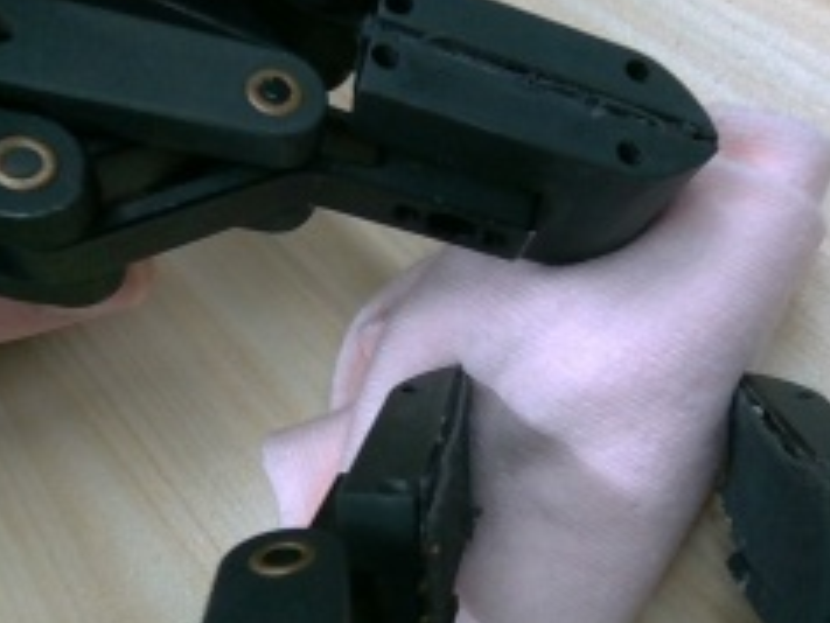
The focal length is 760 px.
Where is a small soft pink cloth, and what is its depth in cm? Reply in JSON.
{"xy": [604, 344], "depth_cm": 8.5}
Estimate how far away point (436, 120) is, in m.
0.08
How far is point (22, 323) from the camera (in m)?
0.09
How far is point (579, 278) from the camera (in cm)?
8.8
